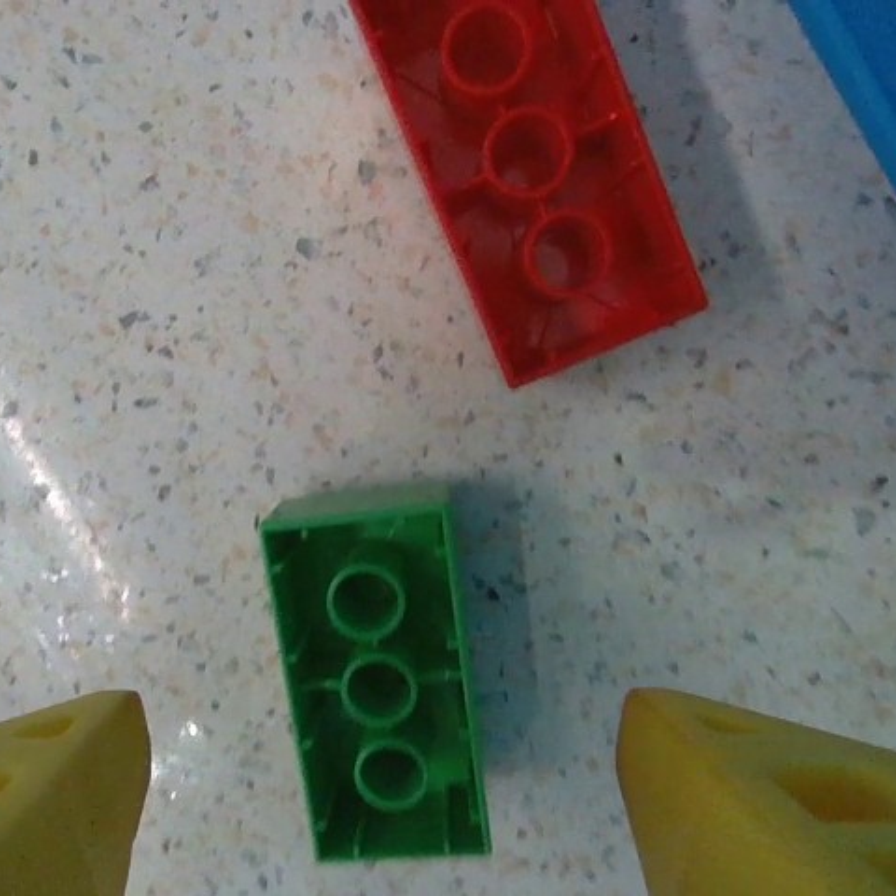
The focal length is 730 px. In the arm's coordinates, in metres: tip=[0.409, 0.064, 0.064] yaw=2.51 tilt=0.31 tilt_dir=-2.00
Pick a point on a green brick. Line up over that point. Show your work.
Green brick: pixel (378, 695)
Going straight down, the gripper lands at: (392, 631)
Error right in the picture ≈ -0.003 m
Error up in the picture ≈ -0.013 m
Picture right, in the arm's axes = (cos(yaw), sin(yaw)) = (cos(2.51), sin(2.51)) = (-0.807, 0.590)
Picture up, in the arm's axes = (-sin(yaw), cos(yaw)) = (-0.590, -0.807)
Move = error right × picture right + error up × picture up = -0.003 × (-0.807, 0.590) + (-0.013) × (-0.590, -0.807) = (0.010, 0.009) m
Target = tip + move = (0.409, 0.064) + (0.010, 0.009) = (0.419, 0.073) m
Distance to move = √(0.010² + 0.009²) = 0.013 m
Already lined up (within 0.02 m)? 0.013 < 0.02, so yes
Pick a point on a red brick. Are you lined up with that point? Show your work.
Red brick: pixel (527, 178)
Going straight down, the gripper lands at: (392, 631)
Error right in the picture ≈ 0.022 m
Error up in the picture ≈ 0.075 m
Picture right, in the arm's axes = (cos(yaw), sin(yaw)) = (cos(2.51), sin(2.51)) = (-0.807, 0.590)
Picture up, in the arm's axes = (-sin(yaw), cos(yaw)) = (-0.590, -0.807)
Move = error right × picture right + error up × picture up = 0.022 × (-0.807, 0.590) + 0.075 × (-0.590, -0.807) = (-0.062, -0.048) m
Target = tip + move = (0.409, 0.064) + (-0.062, -0.048) = (0.347, 0.016) m
Distance to move = √((-0.062)² + (-0.048)²) = 0.078 m
Lined up (within 0.02 m)? 0.078 ≥ 0.02, so no
